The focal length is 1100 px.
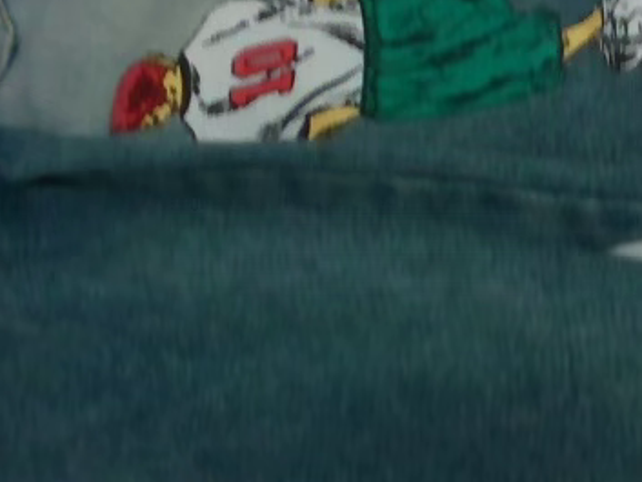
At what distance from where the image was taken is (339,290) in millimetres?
278

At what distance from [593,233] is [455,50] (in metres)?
0.071

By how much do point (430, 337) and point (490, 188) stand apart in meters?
0.039

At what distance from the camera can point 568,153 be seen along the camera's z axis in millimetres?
272

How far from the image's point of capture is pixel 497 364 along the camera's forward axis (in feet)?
0.844

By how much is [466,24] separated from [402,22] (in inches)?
0.78

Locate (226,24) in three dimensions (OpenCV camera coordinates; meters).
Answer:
(-0.028, -0.065, 0.340)

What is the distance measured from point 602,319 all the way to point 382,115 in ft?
0.286

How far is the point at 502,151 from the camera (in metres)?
0.278

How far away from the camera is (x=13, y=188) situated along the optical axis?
0.319 metres

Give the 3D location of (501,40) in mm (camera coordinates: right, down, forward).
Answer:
(48, -53, 294)

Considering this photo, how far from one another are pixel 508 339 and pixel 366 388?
37mm

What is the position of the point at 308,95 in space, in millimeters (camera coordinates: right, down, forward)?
(-3, -41, 314)

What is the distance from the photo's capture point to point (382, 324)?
272mm

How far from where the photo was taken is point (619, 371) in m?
0.245

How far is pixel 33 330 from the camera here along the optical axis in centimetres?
31.0

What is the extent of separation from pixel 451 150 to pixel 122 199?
0.090 meters

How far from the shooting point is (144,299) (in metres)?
0.297
